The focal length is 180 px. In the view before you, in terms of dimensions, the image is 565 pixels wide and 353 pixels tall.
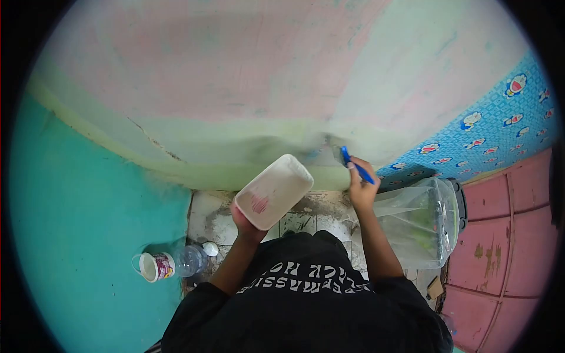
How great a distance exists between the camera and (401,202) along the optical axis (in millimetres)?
727

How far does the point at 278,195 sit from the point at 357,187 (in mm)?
207

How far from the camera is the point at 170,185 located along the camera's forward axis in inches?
40.02

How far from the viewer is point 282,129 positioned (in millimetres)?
538

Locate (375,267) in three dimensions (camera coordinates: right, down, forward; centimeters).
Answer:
(21.3, 20.1, 36.2)

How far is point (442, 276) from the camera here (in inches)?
51.98

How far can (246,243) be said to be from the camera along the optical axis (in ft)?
1.417

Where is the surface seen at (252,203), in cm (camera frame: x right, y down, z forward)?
(-8.8, 5.2, 46.8)

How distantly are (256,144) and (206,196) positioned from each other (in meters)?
1.141

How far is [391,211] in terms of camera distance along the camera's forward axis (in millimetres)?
808

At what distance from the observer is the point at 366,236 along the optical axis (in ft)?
1.346

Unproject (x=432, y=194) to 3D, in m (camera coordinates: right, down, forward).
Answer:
(0.611, 0.048, 0.577)

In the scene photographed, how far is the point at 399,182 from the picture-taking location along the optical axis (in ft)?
3.768

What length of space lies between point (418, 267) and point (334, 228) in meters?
0.853

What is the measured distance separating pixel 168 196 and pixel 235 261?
89.2 centimetres

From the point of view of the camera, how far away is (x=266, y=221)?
0.460 m

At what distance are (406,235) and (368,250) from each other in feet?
2.033

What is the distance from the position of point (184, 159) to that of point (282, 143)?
1.553 ft
